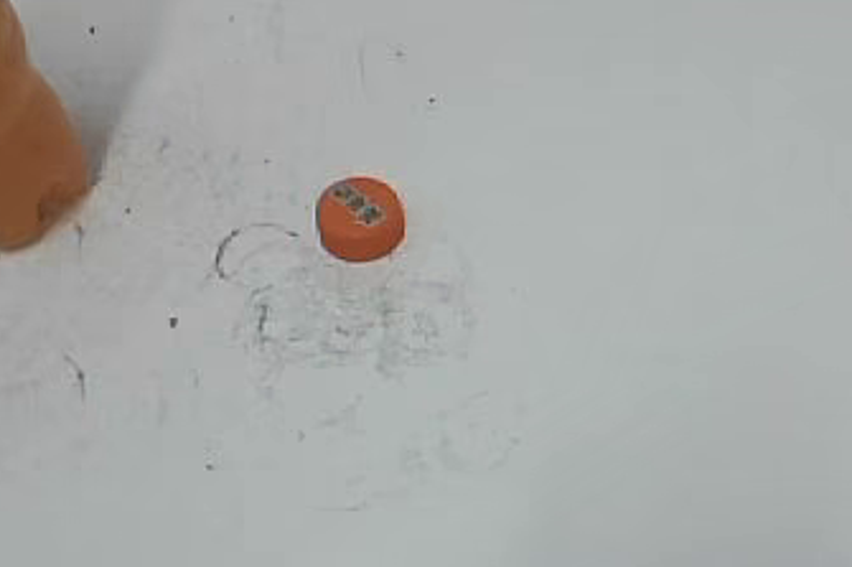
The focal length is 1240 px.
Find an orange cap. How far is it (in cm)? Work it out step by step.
Location: (362, 212)
Edge pixels: (319, 221), (405, 221)
Size in the image = 405 - 319 = 86 px
Real size ≈ 2.9 cm
Distance = focal length * real size / size in the image = 1240 * 2.9 / 86 = 41.8 cm
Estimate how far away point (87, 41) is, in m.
0.480
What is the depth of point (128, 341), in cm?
40.4
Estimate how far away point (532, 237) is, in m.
0.427
